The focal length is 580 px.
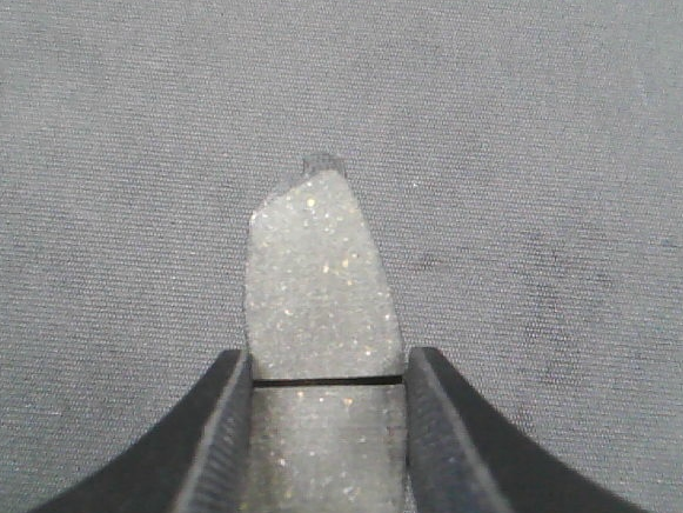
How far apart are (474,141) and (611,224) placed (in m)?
0.075

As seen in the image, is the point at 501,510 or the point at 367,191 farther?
the point at 367,191

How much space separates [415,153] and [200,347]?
0.134 m

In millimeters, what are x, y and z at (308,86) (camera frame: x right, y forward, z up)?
(-16, 282, 83)

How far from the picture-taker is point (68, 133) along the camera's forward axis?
0.885 ft

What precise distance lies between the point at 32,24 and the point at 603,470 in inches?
13.20

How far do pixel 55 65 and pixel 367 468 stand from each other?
0.250m

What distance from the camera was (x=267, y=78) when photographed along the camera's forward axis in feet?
0.923

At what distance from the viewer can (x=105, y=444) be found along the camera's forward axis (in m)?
0.248

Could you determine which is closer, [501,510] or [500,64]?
[501,510]

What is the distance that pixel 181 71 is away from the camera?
0.279 metres

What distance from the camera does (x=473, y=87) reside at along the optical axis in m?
0.286

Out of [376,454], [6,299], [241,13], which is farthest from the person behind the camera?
[241,13]

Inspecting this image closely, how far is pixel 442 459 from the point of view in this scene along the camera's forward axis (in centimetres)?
9.3

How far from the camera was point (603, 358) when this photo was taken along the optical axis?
10.51 inches

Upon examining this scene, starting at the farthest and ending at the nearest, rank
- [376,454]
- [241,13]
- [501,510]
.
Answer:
[241,13], [376,454], [501,510]

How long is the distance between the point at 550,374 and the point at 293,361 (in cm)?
17.7

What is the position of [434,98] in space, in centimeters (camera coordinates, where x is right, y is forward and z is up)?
(4.5, 28.4, 7.7)

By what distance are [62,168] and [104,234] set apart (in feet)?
0.122

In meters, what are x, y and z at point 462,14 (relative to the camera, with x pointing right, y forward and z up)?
(0.061, 0.293, 0.122)

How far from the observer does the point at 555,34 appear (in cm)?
29.4

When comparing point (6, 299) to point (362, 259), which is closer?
point (362, 259)

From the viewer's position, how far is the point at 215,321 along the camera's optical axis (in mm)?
259
